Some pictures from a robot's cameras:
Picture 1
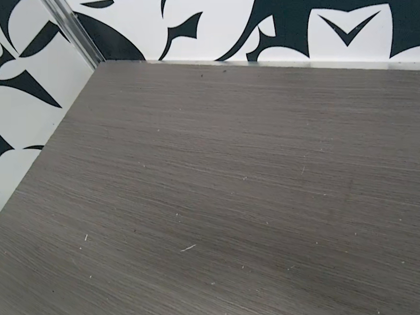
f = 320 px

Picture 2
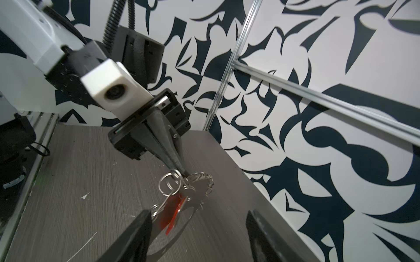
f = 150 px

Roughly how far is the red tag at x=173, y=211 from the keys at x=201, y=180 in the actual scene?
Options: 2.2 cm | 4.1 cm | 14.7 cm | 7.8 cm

4.1 cm

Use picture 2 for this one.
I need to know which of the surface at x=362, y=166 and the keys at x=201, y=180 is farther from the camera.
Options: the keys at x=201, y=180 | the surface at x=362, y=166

the surface at x=362, y=166

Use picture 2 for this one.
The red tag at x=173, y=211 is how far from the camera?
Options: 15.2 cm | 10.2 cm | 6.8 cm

15.2 cm

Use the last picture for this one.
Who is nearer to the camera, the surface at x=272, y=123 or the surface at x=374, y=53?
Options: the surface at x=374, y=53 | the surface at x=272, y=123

the surface at x=374, y=53

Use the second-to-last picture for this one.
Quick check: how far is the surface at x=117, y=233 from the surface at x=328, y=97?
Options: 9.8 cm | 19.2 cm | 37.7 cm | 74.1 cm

37.7 cm

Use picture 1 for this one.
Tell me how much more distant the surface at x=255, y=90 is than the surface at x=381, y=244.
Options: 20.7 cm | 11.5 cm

20.7 cm

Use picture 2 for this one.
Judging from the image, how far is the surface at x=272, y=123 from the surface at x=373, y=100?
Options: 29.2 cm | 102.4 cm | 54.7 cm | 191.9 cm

29.2 cm

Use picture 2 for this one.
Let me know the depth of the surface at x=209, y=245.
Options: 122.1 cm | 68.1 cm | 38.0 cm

38.0 cm

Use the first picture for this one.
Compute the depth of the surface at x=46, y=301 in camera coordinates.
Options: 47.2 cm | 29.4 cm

47.2 cm

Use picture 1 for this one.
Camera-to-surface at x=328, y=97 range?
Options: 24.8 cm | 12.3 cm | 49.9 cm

49.9 cm

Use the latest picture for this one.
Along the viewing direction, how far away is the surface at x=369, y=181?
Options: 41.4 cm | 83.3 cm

41.4 cm

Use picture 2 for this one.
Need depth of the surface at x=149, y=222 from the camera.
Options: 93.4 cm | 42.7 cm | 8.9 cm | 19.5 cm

8.9 cm

